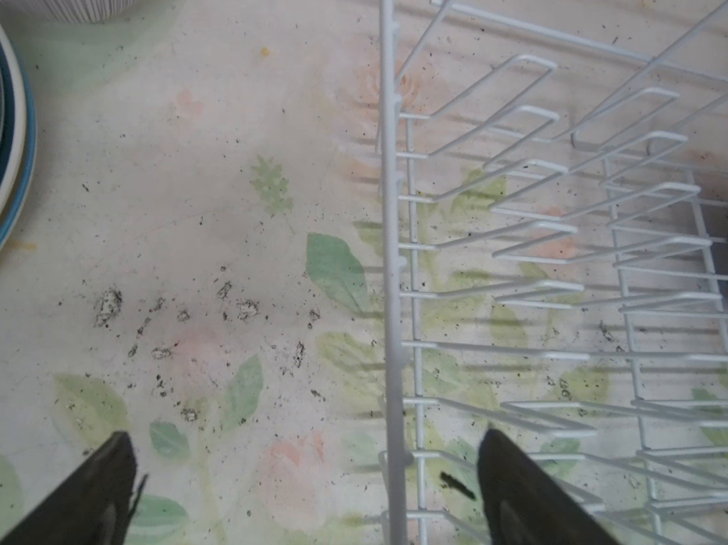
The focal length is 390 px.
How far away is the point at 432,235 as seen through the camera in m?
0.260

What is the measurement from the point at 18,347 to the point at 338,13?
0.263 m

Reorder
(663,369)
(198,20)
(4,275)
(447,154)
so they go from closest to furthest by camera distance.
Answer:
(4,275) → (198,20) → (447,154) → (663,369)

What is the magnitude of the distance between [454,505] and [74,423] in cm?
20.4

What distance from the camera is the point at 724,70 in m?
0.399

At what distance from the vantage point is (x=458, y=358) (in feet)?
0.836

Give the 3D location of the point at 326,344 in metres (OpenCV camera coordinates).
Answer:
(-0.023, 0.037, 0.224)

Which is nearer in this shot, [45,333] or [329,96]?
[45,333]

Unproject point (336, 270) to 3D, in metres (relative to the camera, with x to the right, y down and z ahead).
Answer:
(-0.018, -0.002, 0.232)

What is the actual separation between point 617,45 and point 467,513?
36.2 cm

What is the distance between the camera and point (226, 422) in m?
0.200

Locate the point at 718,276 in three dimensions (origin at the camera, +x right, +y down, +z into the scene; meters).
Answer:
(0.267, 0.000, 0.344)

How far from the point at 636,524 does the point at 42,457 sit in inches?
13.43

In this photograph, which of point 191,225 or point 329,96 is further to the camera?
point 329,96

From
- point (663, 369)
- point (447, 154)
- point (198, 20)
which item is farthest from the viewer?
point (663, 369)

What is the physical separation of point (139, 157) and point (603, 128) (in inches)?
13.40

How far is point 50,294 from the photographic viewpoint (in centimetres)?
17.4

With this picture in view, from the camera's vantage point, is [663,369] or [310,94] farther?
[663,369]

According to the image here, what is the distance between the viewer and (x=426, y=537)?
0.766ft

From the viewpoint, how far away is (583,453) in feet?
0.919

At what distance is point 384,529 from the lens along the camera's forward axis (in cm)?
22.5

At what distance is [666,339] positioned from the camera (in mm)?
320
